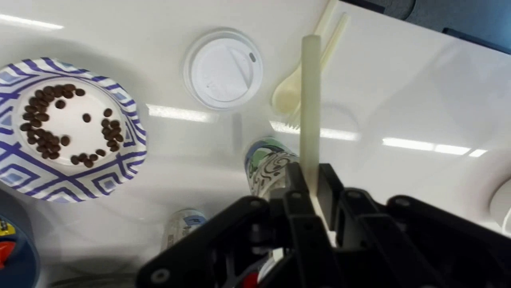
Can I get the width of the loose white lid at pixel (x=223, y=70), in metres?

about 0.089 m

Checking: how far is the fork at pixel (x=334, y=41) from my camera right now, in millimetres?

about 355 mm

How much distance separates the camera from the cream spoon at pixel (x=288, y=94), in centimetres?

about 36.1 cm

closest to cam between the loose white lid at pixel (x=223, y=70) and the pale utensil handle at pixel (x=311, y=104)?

the pale utensil handle

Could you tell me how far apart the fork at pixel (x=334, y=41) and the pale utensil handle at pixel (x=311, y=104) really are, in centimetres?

about 23.1 cm

